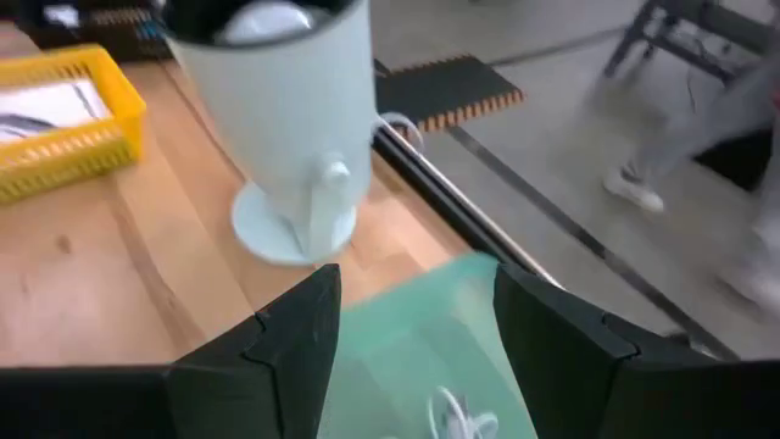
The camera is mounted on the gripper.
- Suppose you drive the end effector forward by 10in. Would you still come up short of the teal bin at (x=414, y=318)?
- No.
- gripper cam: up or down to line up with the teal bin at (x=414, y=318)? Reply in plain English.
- For the fingers to point right at the teal bin at (x=414, y=318), the wrist-cam view says move down.
